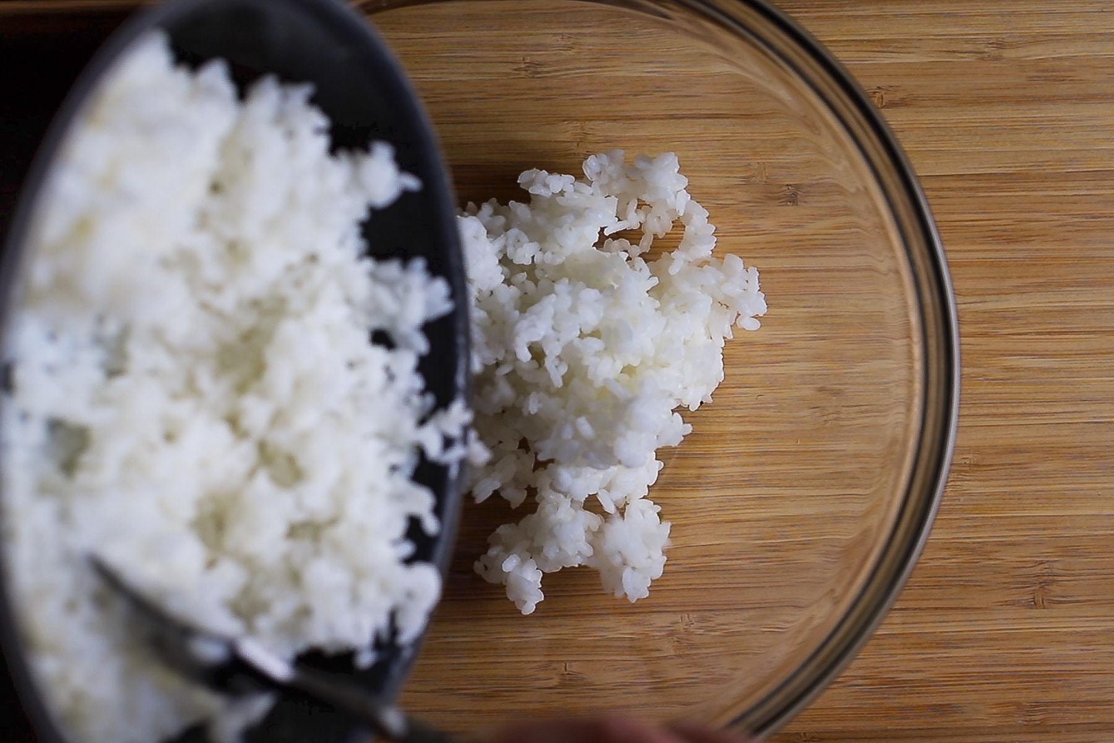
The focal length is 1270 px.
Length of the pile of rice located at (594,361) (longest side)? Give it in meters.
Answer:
0.12
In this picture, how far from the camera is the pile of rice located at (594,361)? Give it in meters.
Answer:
0.32
